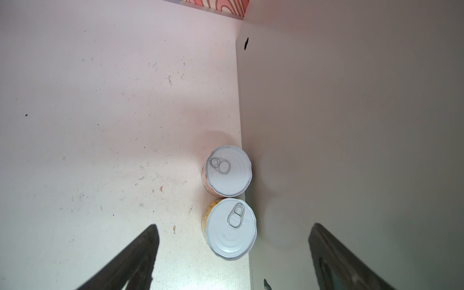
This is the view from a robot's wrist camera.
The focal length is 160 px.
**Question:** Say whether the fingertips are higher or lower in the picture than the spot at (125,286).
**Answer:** In the picture, the fingertips appear higher than the spot at (125,286).

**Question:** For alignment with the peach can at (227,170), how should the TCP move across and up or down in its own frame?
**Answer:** Aligning the claw with the peach can at (227,170) in gripper coordinates takes 0.7 cm to the left and 6.1 cm down.

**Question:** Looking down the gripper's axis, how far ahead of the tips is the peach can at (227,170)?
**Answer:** Approximately 14.3 cm.

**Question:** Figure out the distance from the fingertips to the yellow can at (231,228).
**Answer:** Distance is 14.7 cm.

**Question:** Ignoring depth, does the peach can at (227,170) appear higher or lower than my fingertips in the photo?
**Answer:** The peach can at (227,170) is higher in the photo.

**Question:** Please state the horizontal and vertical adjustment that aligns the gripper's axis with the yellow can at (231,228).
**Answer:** It's 0.1 cm to the left and 11.5 cm down.

